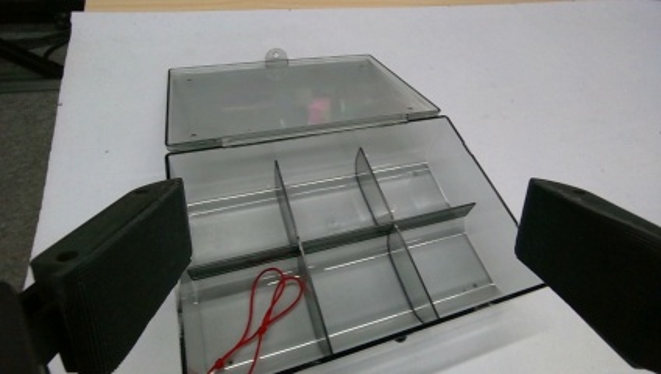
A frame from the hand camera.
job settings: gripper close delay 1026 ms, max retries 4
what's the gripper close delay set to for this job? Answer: 1026 ms
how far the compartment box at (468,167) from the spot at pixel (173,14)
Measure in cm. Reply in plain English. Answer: The distance of the compartment box at (468,167) from the spot at pixel (173,14) is about 31.1 centimeters.
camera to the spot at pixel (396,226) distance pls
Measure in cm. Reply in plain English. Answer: The distance between the lens and the spot at pixel (396,226) is 20.3 centimeters.
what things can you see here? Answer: there's an open clear plastic box with dividers, a loop of red cord, a white tabletop and two dark gripper fingers.
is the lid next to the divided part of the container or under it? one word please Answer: next
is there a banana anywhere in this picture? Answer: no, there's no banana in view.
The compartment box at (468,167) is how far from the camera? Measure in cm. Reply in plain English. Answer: Seen from the camera, the compartment box at (468,167) lies at a depth of 21.9 centimeters.
